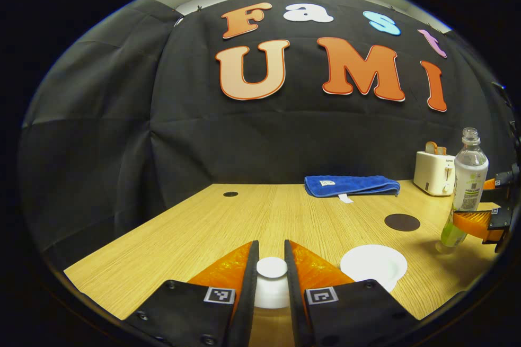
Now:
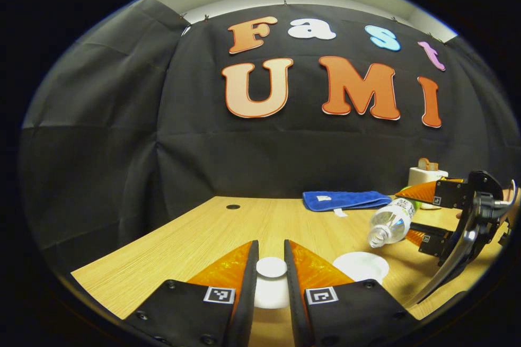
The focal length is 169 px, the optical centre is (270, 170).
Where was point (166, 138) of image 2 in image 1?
[160, 126]
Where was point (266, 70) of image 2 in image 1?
[262, 52]
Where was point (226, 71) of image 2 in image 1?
[219, 55]
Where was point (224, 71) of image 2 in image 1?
[218, 56]
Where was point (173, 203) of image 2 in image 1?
[169, 192]
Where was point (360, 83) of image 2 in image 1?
[362, 63]
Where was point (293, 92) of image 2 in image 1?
[291, 72]
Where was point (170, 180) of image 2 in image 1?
[166, 170]
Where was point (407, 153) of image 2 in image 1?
[413, 136]
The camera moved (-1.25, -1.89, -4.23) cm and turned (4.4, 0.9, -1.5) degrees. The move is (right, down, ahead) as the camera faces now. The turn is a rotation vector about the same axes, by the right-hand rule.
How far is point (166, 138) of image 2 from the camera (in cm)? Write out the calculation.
Same point in image 1: (160, 126)
Lens distortion: too large to triangulate
Depth ≈ 66.0 cm
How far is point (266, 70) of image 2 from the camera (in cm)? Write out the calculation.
Same point in image 1: (262, 52)
Lens distortion: too large to triangulate
Depth ≈ 61.5 cm
